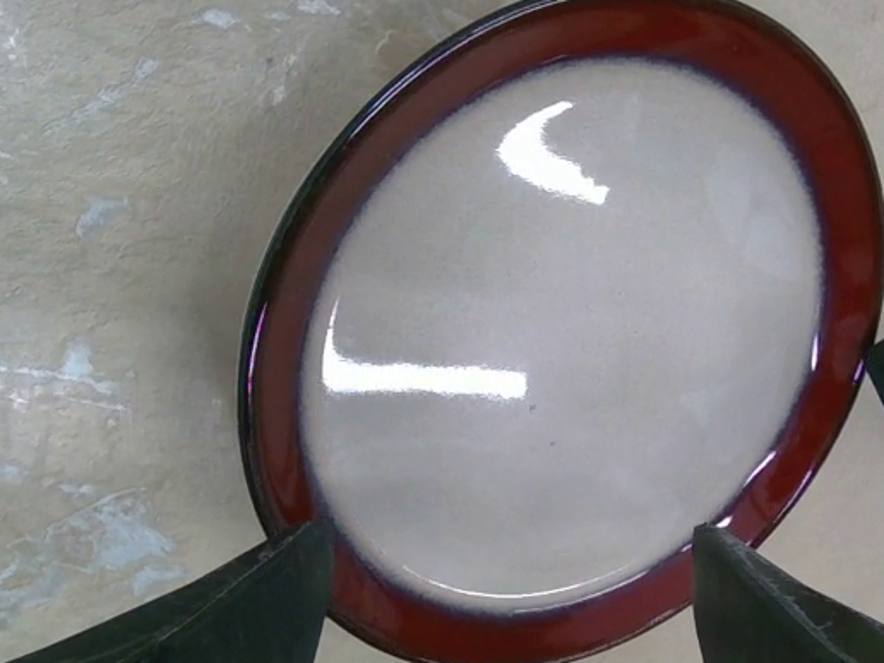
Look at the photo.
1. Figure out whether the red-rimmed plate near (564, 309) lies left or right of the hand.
Right, that's it.
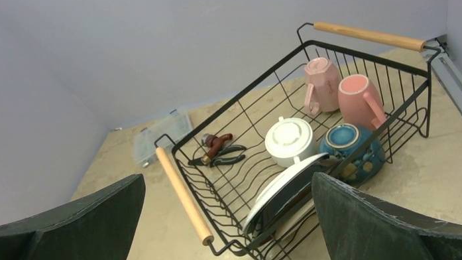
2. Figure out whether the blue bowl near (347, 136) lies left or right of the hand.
Right, that's it.
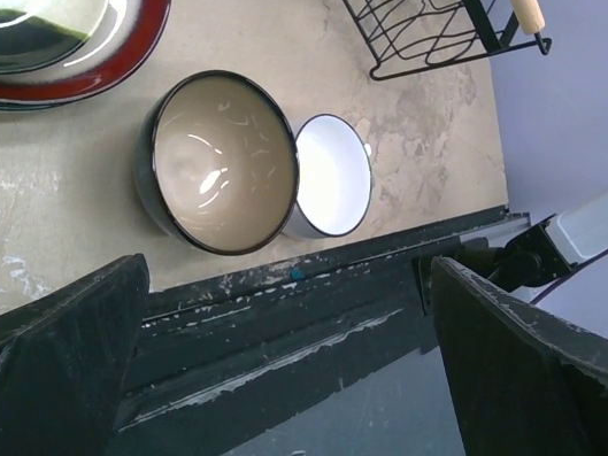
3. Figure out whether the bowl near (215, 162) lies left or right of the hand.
Left, that's it.
